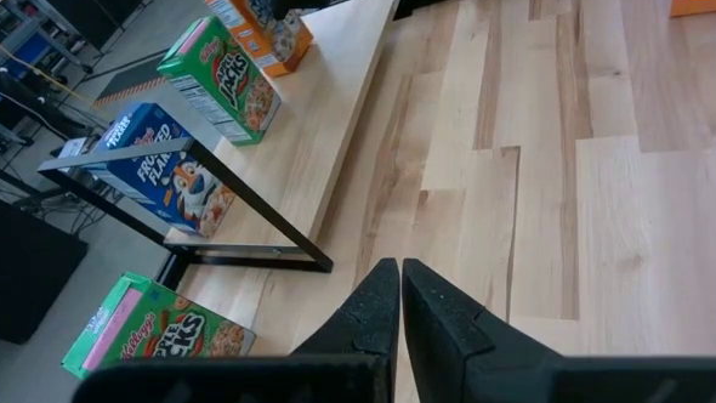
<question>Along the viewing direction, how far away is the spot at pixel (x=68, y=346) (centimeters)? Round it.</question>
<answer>about 190 centimeters</answer>
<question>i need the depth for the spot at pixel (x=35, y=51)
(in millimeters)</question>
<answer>about 3783 millimeters</answer>
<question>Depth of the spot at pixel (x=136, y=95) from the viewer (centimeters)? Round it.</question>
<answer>about 339 centimeters</answer>
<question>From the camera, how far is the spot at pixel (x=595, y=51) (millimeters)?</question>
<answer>about 370 millimeters</answer>
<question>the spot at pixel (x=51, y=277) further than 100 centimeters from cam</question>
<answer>yes</answer>
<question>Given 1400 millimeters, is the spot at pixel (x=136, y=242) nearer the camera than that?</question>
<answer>no</answer>
